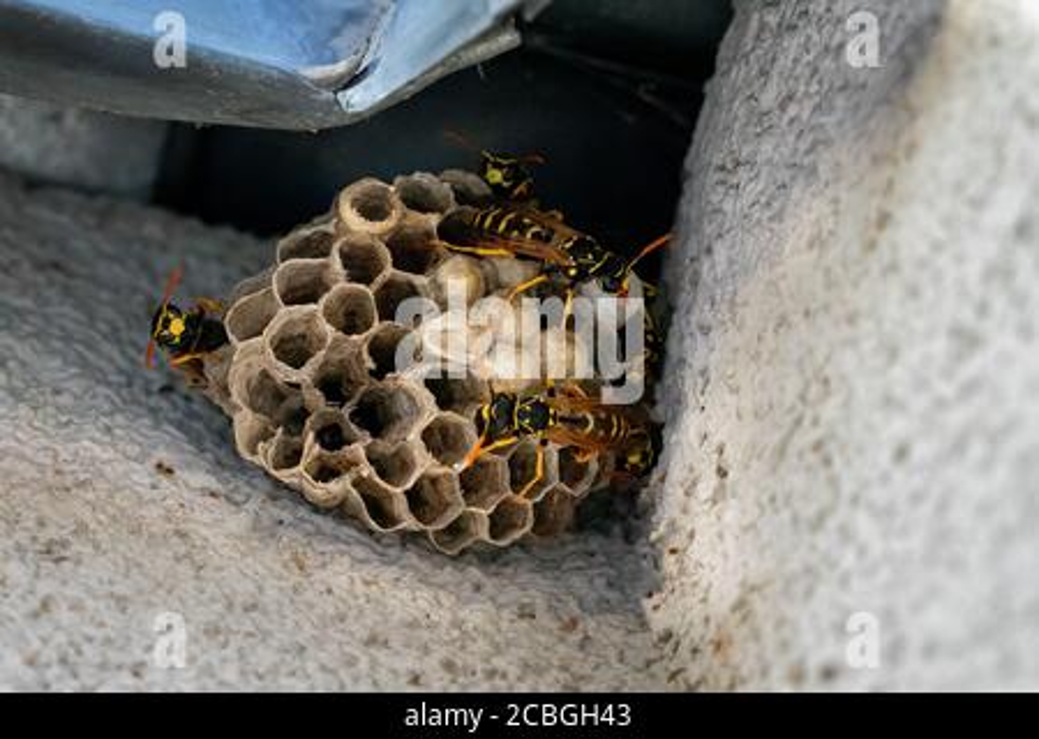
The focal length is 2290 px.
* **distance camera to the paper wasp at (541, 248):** 0.19m.
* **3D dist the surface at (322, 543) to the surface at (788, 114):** 0.05m.
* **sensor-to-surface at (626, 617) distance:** 0.17m.
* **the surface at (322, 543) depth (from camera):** 0.18m.
